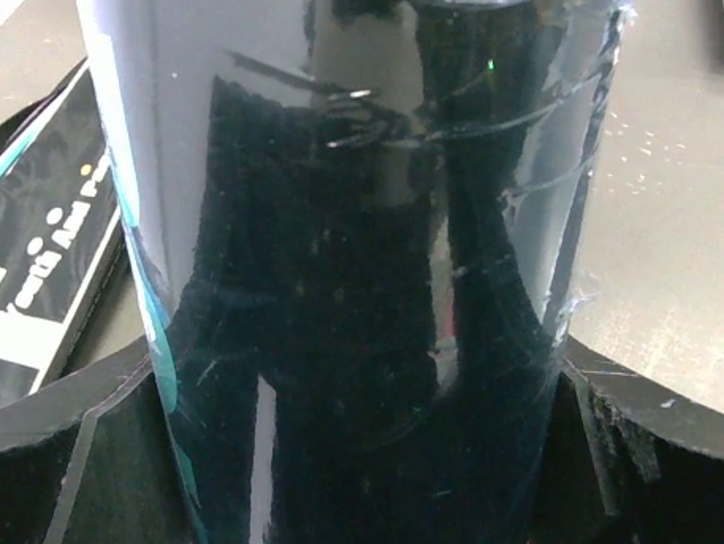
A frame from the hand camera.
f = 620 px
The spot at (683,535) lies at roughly 6.9 cm from the camera.
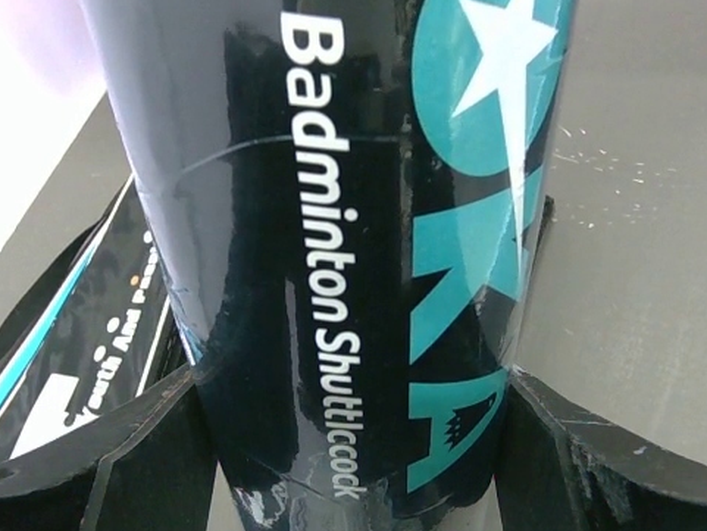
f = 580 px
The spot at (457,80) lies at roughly 6.5 cm from the camera.
